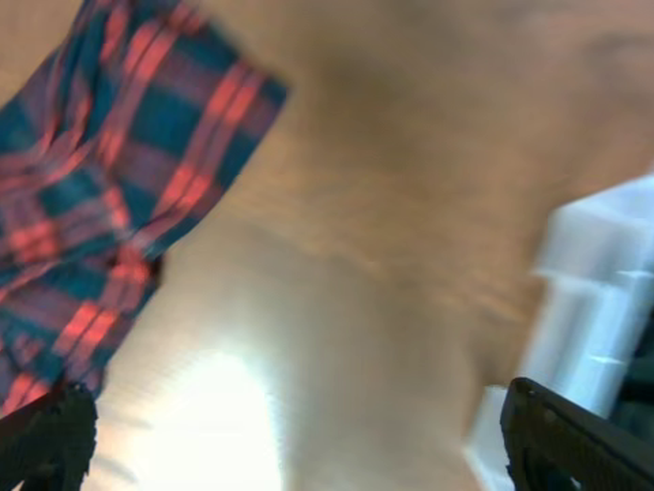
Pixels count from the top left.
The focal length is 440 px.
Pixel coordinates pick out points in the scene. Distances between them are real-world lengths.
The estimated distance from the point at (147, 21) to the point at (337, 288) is 27cm.
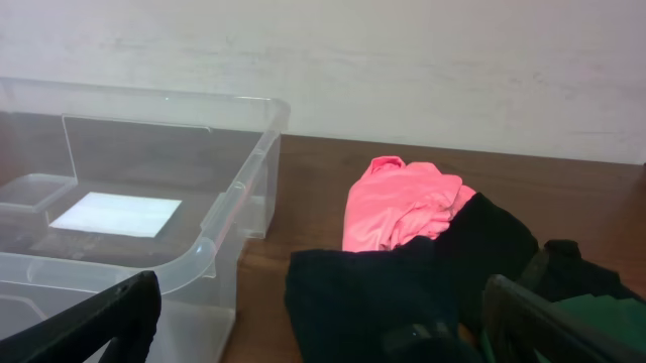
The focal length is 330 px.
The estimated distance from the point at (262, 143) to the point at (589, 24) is 56cm.
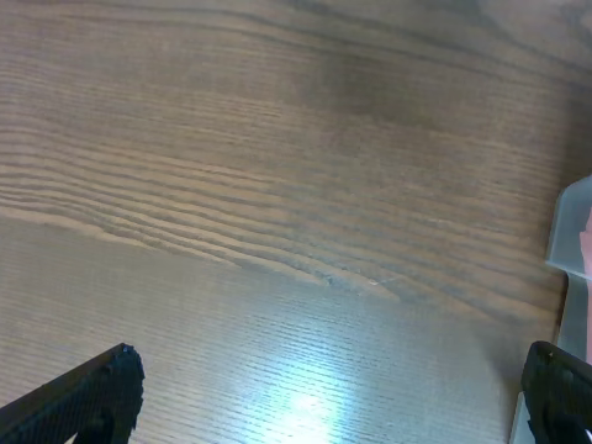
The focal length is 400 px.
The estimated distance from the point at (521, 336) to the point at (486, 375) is 4cm.
